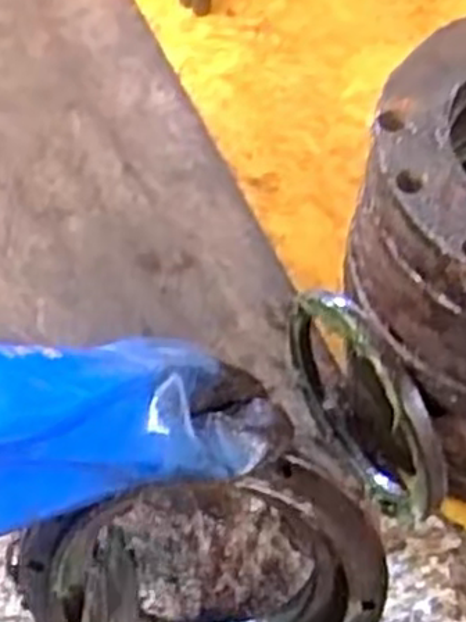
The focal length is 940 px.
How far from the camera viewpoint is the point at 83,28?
88.3 centimetres

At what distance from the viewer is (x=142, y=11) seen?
0.884 metres

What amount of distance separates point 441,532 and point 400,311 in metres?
0.187

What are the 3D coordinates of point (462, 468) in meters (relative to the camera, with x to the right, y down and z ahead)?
(0.140, 0.096, 0.583)

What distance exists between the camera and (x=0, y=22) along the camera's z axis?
867mm

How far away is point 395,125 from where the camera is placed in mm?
467

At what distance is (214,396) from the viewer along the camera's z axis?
47.4 cm

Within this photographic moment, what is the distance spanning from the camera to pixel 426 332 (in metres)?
0.493

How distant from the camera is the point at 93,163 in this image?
78.7cm

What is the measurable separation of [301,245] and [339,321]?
0.701 ft

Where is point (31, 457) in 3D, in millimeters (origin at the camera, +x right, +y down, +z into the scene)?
(-80, 57, 369)

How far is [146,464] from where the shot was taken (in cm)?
42.6

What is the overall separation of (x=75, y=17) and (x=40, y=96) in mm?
115

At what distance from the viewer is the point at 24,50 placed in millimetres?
859

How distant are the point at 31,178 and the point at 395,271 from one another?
1.346 feet

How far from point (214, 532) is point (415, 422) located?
0.576 feet

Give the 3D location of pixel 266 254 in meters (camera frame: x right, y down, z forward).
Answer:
(0.027, -0.045, 0.739)

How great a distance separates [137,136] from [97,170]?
0.146 feet
